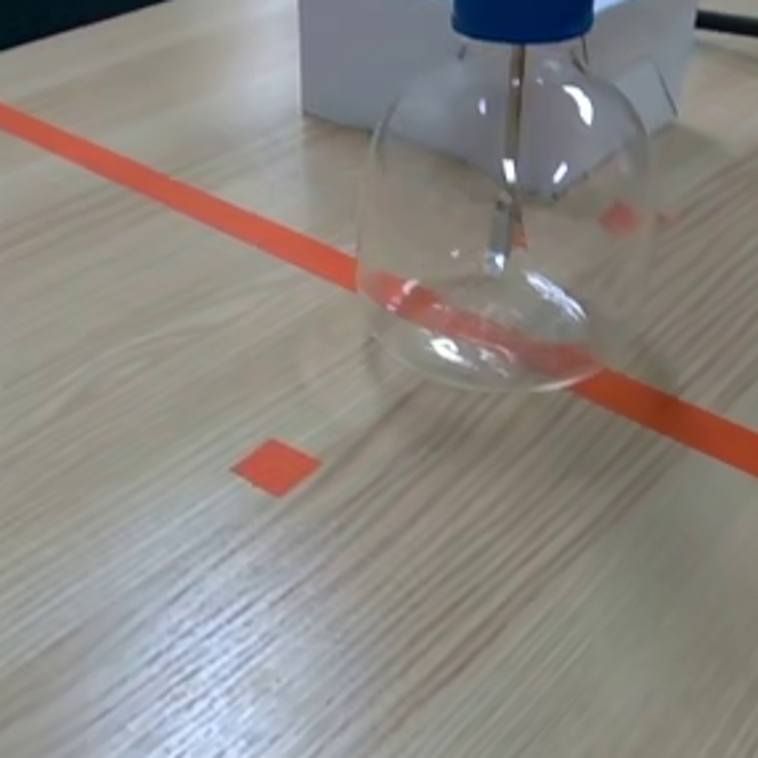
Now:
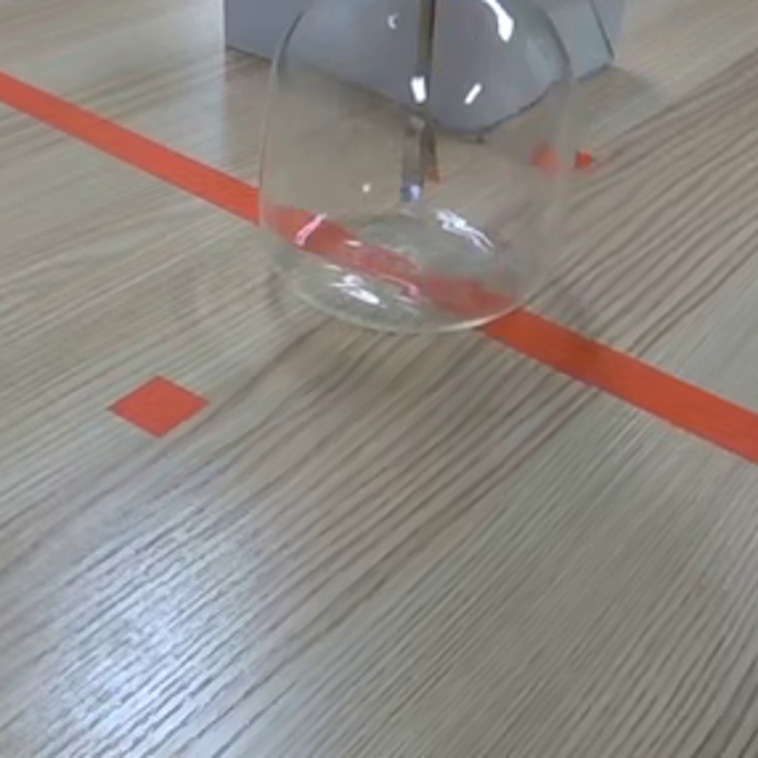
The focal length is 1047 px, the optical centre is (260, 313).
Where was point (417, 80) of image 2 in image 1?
[507, 162]
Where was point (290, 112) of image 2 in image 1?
[390, 193]
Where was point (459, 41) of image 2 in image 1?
[545, 125]
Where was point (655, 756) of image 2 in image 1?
out of view
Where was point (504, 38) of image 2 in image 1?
[587, 121]
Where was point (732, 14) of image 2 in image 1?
out of view
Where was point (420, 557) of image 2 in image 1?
[530, 607]
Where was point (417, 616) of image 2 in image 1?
[533, 662]
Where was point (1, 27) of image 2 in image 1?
[89, 99]
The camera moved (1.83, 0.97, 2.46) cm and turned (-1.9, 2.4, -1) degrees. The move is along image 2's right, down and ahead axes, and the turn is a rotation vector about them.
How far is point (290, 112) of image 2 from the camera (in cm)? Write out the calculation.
Same point in image 1: (390, 193)
Lens distortion: small
With the camera's turn undone = (390, 193) rotated by (1.9, -2.4, 1) degrees = (349, 160)
Parallax in x = 349 - 290 = 59 px
Pixels from centre = 349 - 260 = 89 px
Depth = (focal length * move right - pixels from centre * move ahead) / parallax = (1047 * 1.83 - 89 * 2.46) / 59 = (1916.01 - 218.94) / 59 = 1697.07 / 59 = 28.8 cm
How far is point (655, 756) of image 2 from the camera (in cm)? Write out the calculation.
Same point in image 1: out of view, so can't triangulate
Depth by eye ≈ 19.7 cm
